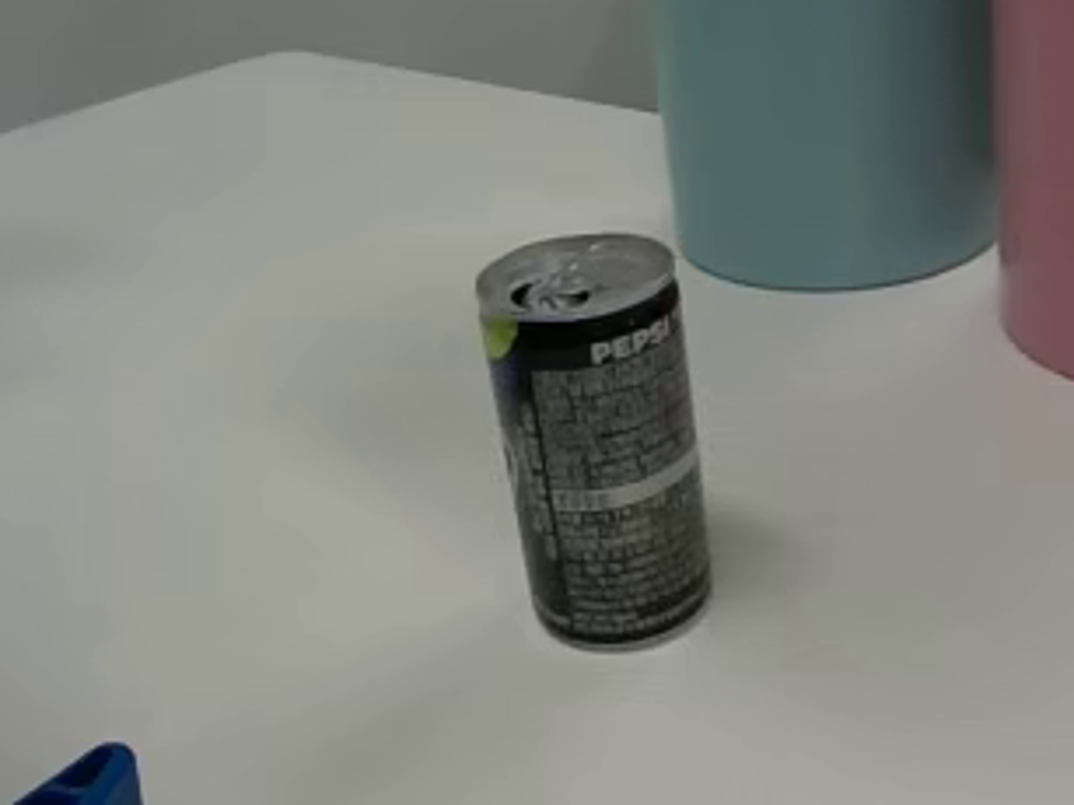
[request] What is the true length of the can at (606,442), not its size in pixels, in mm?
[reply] About 114 mm
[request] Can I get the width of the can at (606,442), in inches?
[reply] About 2.0 in
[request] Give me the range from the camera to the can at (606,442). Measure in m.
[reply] About 0.350 m
